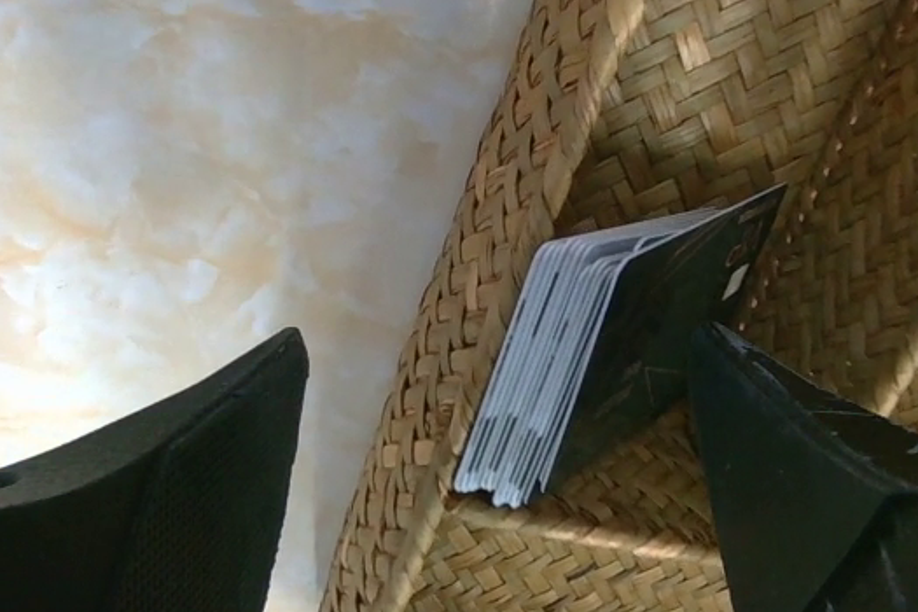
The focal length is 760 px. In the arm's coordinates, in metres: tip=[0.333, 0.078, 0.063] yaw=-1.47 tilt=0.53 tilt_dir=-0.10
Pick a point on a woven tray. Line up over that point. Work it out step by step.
Woven tray: at (889, 16)
Going straight down, the gripper lands at: (502, 342)
Offset right in the image ≈ 0.095 m
Offset up in the image ≈ 0.060 m
Image right, in the arm's axes = (cos(yaw), sin(yaw)) = (cos(-1.47), sin(-1.47)) = (0.101, -0.995)
Image up, in the arm's axes = (-sin(yaw), cos(yaw)) = (0.995, 0.101)
Move = offset right × image right + offset up × image up = 0.095 × (0.101, -0.995) + 0.060 × (0.995, 0.101) = (0.069, -0.088) m
Target = tip + move = (0.333, 0.078) + (0.069, -0.088) = (0.402, -0.010) m
Length of the move = √(0.069² + (-0.088)²) = 0.112 m
Lined up to begin with (within 0.02 m)? 0.112 ≥ 0.02, so no
